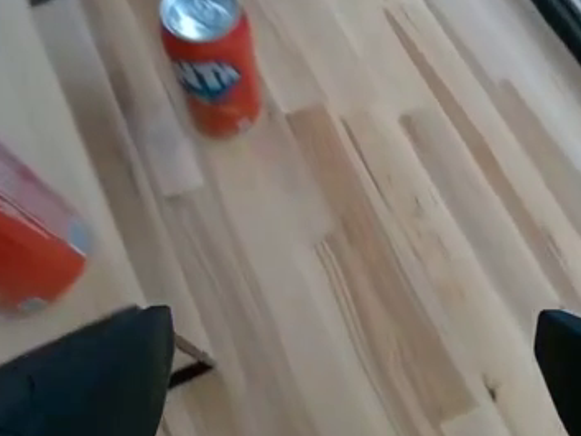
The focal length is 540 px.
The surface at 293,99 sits 49.2 centimeters from the camera.
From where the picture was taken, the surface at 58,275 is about 25.7 centimeters away.
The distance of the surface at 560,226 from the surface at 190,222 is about 31.1 centimeters.
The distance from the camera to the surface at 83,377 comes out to 7.3 centimeters.
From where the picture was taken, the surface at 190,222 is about 45.2 centimeters away.
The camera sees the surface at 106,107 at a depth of 49.7 centimeters.
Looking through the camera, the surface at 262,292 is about 42.7 centimeters away.
